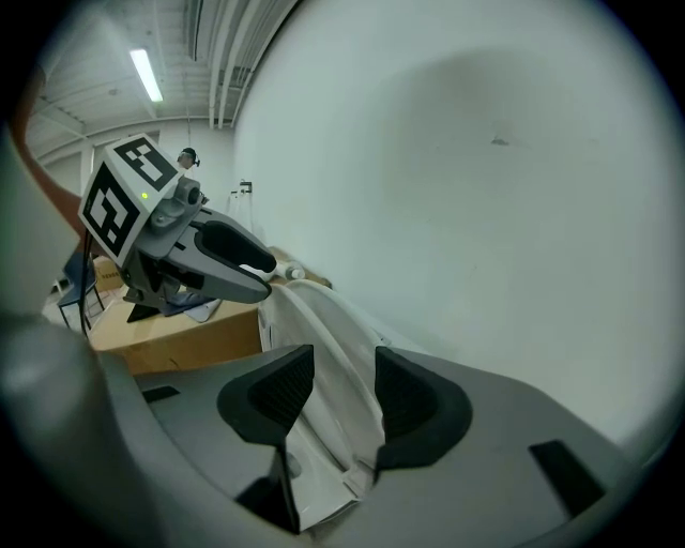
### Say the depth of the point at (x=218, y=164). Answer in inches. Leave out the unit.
87.2

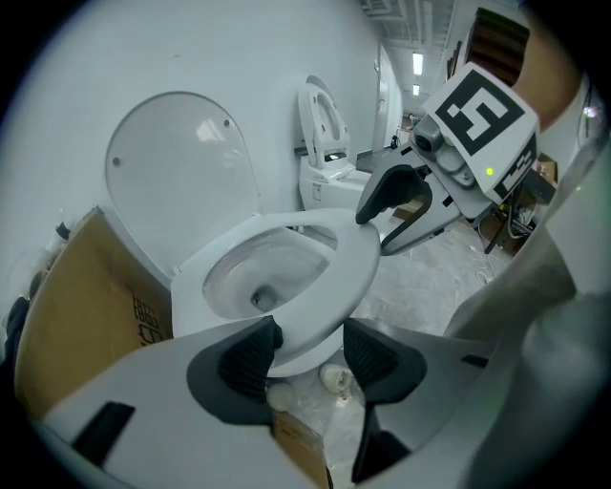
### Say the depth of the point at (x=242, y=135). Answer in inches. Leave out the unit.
12.6

